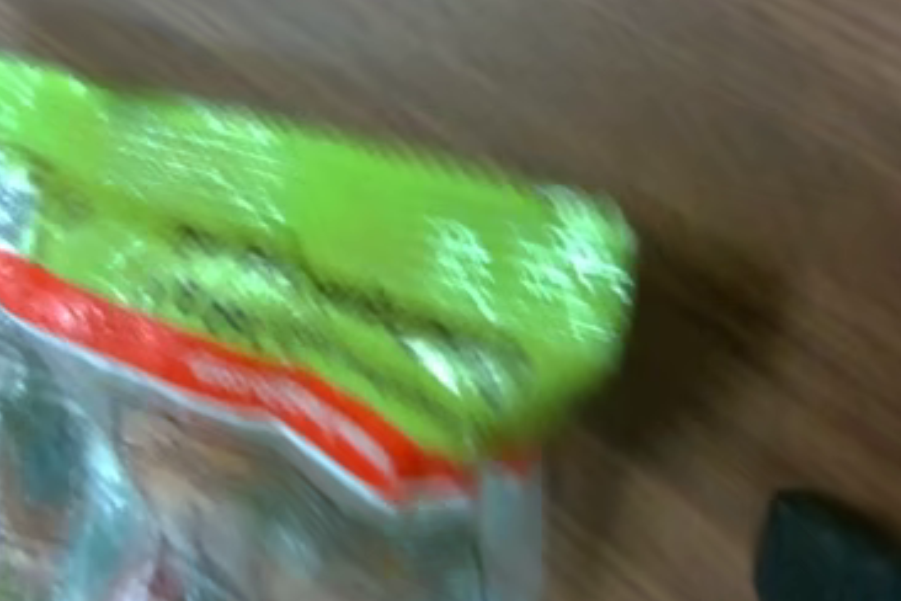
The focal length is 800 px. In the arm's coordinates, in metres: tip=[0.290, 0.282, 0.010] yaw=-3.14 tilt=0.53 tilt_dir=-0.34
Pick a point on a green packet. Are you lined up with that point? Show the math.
Green packet: pixel (409, 274)
Going straight down, the gripper lands at: (464, 428)
Error right in the picture ≈ 0.002 m
Error up in the picture ≈ 0.031 m
Picture right, in the arm's axes = (cos(yaw), sin(yaw)) = (cos(-3.14), sin(-3.14)) = (-1.000, -0.002)
Picture up, in the arm's axes = (-sin(yaw), cos(yaw)) = (0.002, -1.000)
Move = error right · picture right + error up · picture up = 0.002 · (-1.000, -0.002) + 0.031 · (0.002, -1.000) = (-0.002, -0.031) m
Target = tip + move = (0.290, 0.282) + (-0.002, -0.031) = (0.288, 0.251) m
Distance to move = √((-0.002)² + (-0.031)²) = 0.031 m
Lined up (within 0.02 m)? 0.031 ≥ 0.02, so no
